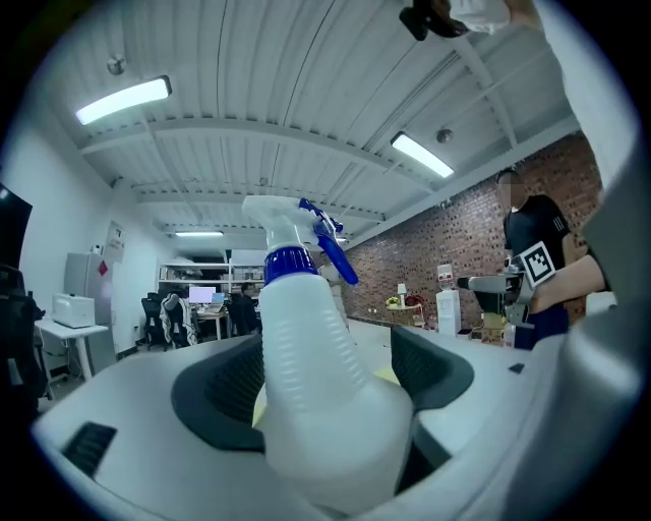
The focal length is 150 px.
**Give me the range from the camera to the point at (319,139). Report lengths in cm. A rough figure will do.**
approximately 159 centimeters

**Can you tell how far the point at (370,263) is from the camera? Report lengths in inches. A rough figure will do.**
approximately 171 inches

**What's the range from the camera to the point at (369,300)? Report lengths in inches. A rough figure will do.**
approximately 169 inches

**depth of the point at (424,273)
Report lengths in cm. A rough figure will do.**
approximately 285 centimeters

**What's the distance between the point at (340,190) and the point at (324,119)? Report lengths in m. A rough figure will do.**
approximately 1.47 meters

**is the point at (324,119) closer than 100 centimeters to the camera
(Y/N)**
N

